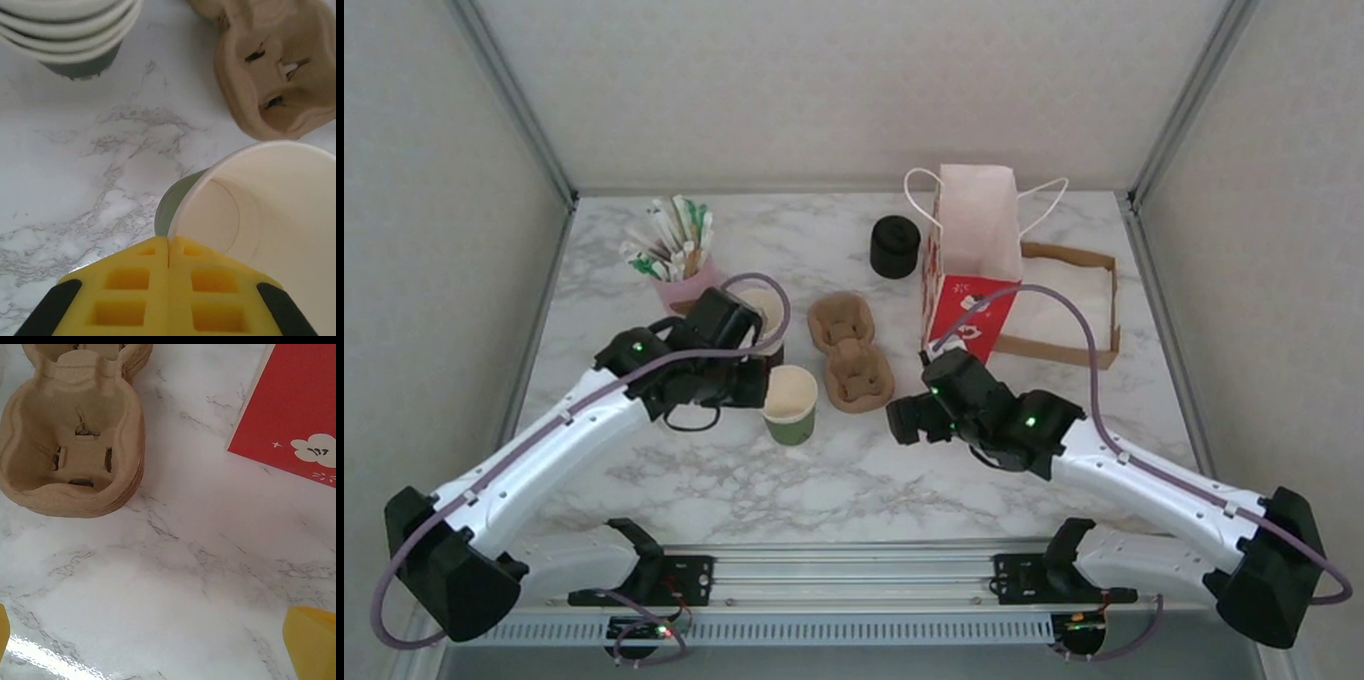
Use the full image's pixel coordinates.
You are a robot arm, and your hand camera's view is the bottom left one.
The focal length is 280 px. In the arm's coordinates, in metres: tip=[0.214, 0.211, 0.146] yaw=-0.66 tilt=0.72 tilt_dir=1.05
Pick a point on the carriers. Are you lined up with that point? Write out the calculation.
Carriers: at (73, 451)
Spot straight below the gripper: (167, 603)
Offset right in the picture: about -0.075 m
Offset up in the picture: about 0.121 m
Picture right, in the arm's axes = (cos(yaw), sin(yaw)) = (cos(-0.66), sin(-0.66)) = (0.790, -0.613)
Picture up, in the arm's axes = (-sin(yaw), cos(yaw)) = (0.613, 0.790)
Move = offset right * picture right + offset up * picture up = -0.075 * (0.790, -0.613) + 0.121 * (0.613, 0.790) = (0.015, 0.142) m
New position = tip + move = (0.214, 0.211) + (0.015, 0.142) = (0.229, 0.353) m
Distance to move = sqrt(0.015^2 + 0.142^2) = 0.143 m
Lined up (within 0.02 m)? 0.143 >= 0.02, so no
